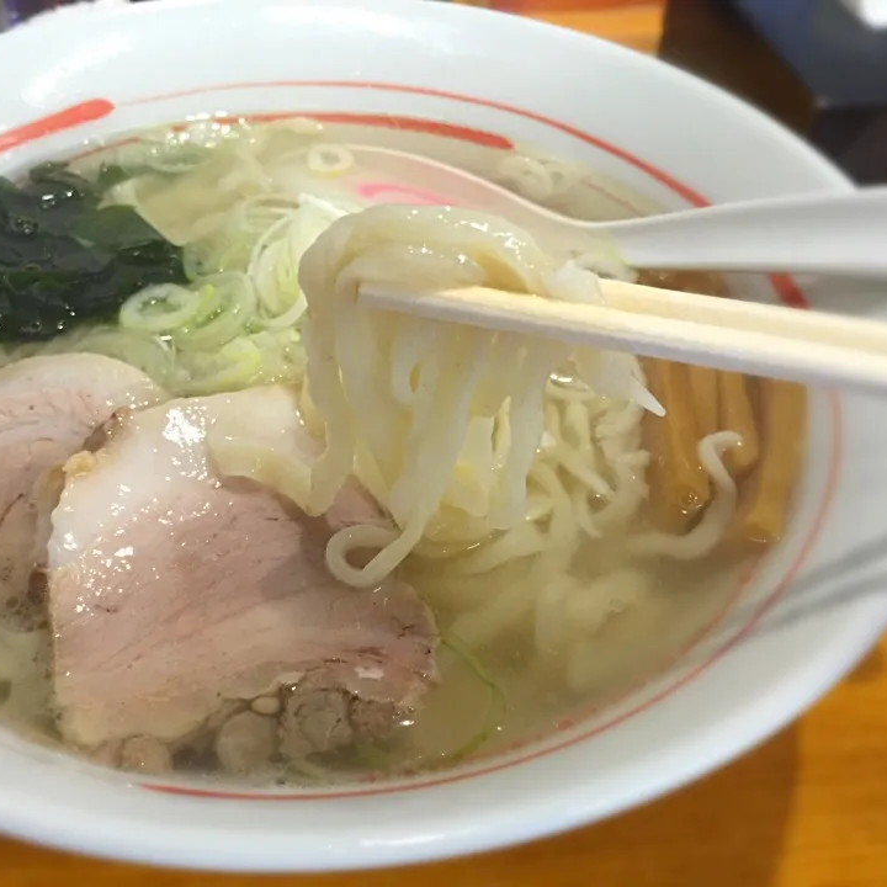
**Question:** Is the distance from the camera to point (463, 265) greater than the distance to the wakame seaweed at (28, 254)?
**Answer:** no

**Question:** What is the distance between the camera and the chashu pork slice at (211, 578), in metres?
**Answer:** 0.292 metres

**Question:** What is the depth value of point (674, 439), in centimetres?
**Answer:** 31.8 centimetres

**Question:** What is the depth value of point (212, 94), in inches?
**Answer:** 15.6 inches

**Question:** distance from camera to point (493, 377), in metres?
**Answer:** 0.277 metres

